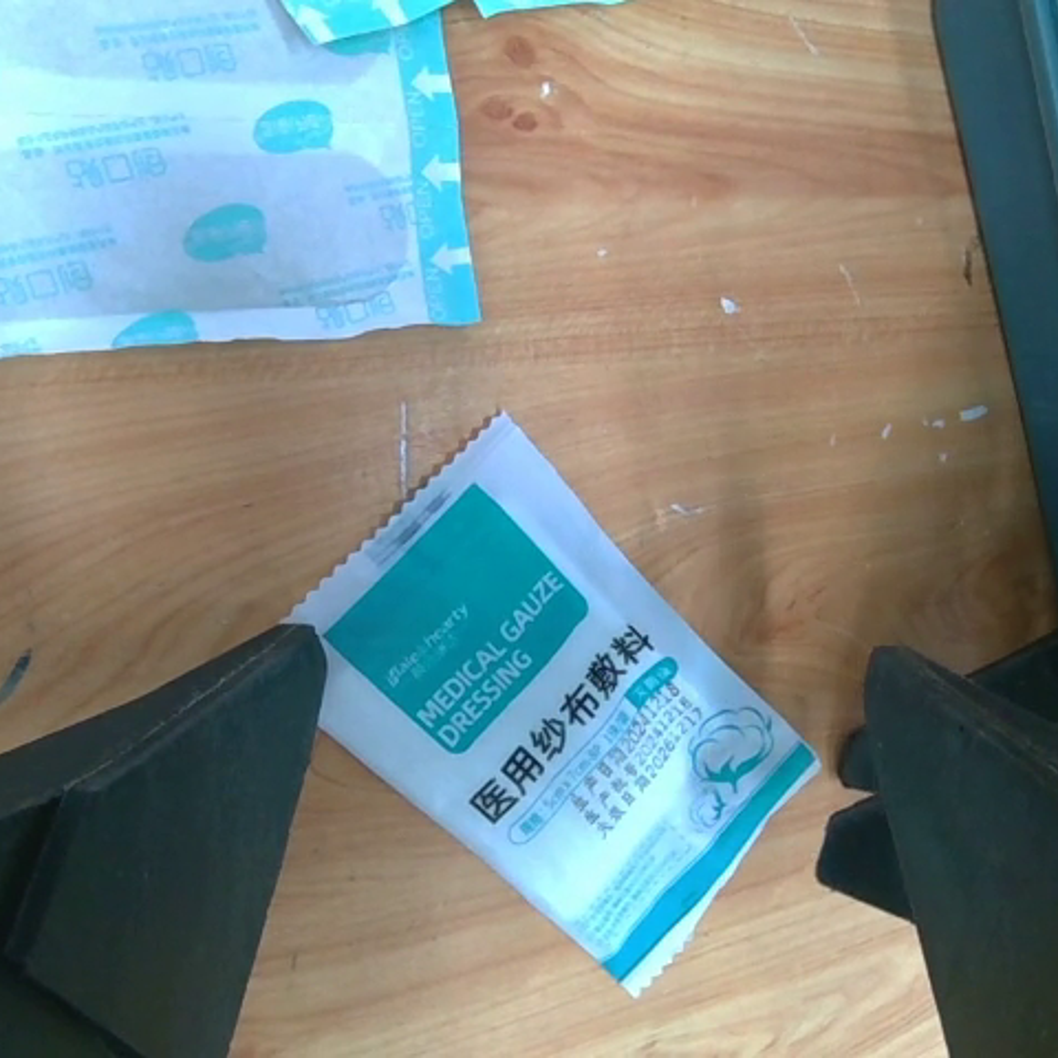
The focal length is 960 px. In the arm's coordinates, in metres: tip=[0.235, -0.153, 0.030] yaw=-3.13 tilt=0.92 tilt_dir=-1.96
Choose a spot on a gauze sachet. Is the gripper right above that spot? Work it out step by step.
Gauze sachet: pixel (532, 699)
Going straight down, the gripper lands at: (533, 636)
Gap right in the image ≈ 0.001 m
Gap up in the image ≈ -0.012 m
Image right, in the arm's axes = (cos(yaw), sin(yaw)) = (cos(-3.13), sin(-3.13)) = (-1.000, -0.012)
Image up, in the arm's axes = (-sin(yaw), cos(yaw)) = (0.012, -1.000)
Move = gap right × image right + gap up × image up = 0.001 × (-1.000, -0.012) + (-0.012) × (0.012, -1.000) = (-0.001, 0.012) m
Goal = tip + move = (0.235, -0.153) + (-0.001, 0.012) = (0.234, -0.141) m
Length of the move = √((-0.001)² + 0.012²) = 0.012 m
Lined up (within 0.02 m)? 0.012 < 0.02, so yes
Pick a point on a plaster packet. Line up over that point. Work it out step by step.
Plaster packet: pixel (104, 175)
Going straight down, the gripper lands at: (533, 636)
Gap right in the image ≈ -0.067 m
Gap up in the image ≈ 0.069 m
Image right, in the arm's axes = (cos(yaw), sin(yaw)) = (cos(-3.13), sin(-3.13)) = (-1.000, -0.012)
Image up, in the arm's axes = (-sin(yaw), cos(yaw)) = (0.012, -1.000)
Move = gap right × image right + gap up × image up = -0.067 × (-1.000, -0.012) + 0.069 × (0.012, -1.000) = (0.068, -0.068) m
Goal = tip + move = (0.235, -0.153) + (0.068, -0.068) = (0.303, -0.221) m
Length of the move = √(0.068² + (-0.068)²) = 0.096 m
Lined up already (within 0.02 m)? 0.096 ≥ 0.02, so no
